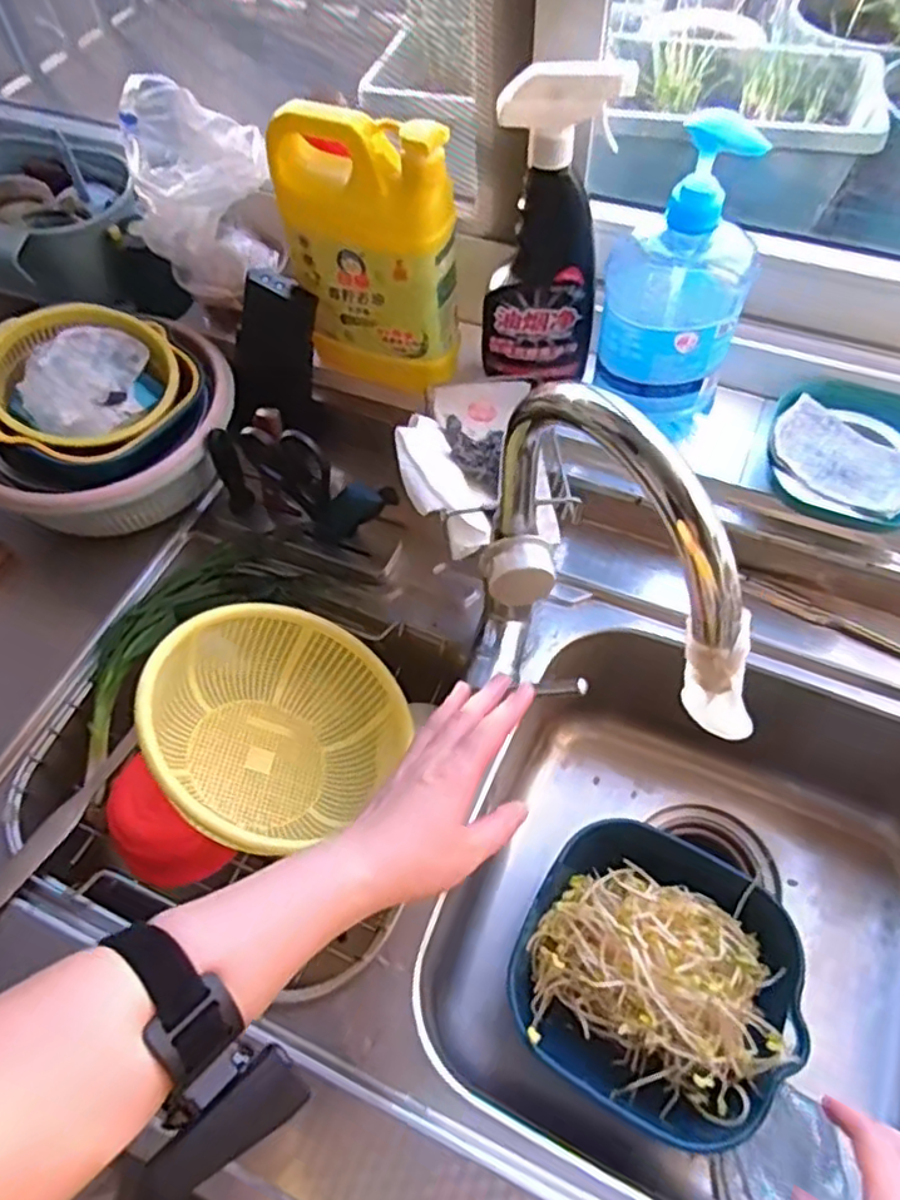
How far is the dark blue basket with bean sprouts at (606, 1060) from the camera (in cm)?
62.6
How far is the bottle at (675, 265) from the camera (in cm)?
58.0
